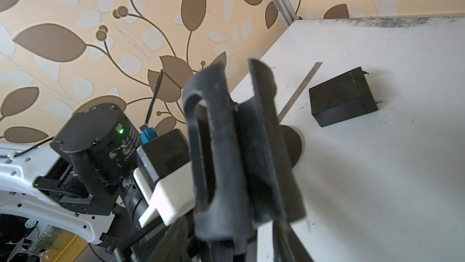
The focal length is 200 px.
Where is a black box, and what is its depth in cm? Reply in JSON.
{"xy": [341, 99], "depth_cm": 35.9}
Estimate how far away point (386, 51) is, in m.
0.41
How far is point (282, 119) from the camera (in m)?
0.49
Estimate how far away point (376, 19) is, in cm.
47.6
